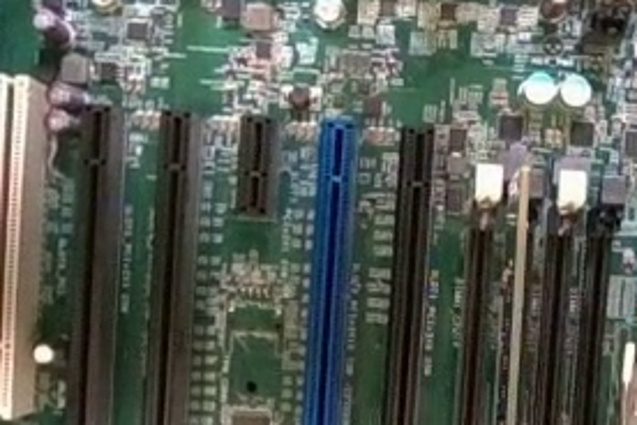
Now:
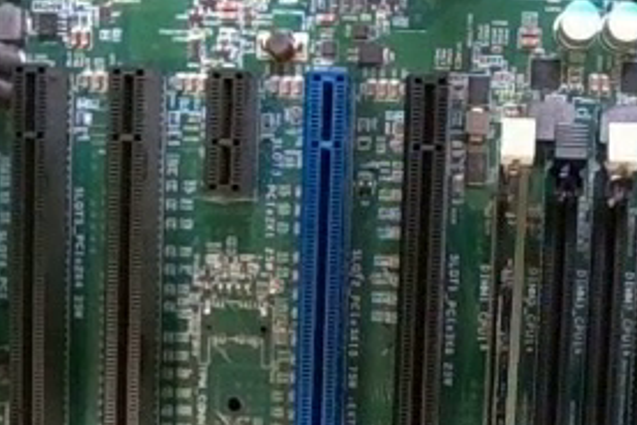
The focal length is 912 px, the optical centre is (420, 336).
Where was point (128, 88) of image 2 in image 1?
[177, 128]
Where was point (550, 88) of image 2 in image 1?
[514, 140]
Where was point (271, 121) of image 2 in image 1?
[289, 157]
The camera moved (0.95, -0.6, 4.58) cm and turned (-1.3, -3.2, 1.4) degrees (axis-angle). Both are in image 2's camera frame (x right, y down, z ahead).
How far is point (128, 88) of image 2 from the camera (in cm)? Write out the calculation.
Same point in image 1: (177, 128)
Lens distortion: small
With the camera's turn undone = (177, 128) rotated by (1.3, 3.2, -1.4) degrees = (224, 114)
Parallax in x = 224 - 128 = 96 px
Pixels from centre = 224 - 420 = -196 px
Depth = (focal length × move right - pixels from centre × move ahead) / parallax = (912 × 0.95 - (-196) × 4.58) / 96 = (866.4 - (-897.68)) / 96 = 1764.08 / 96 = 18.4 cm
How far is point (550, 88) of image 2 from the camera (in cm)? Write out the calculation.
Same point in image 1: (514, 140)
Lens distortion: small
With the camera's turn undone = (514, 140) rotated by (1.3, 3.2, -1.4) degrees = (561, 114)
Parallax in y = 114 - 88 = 26 px
Pixels from centre = 114 - 336 = -222 px
Depth = (focal length × move down - pixels from centre × move ahead) / parallax = (912 × (-0.6) - (-222) × 4.58) / 26 = (-547.2 - (-1016.76)) / 26 = 469.56 / 26 = 18.1 cm
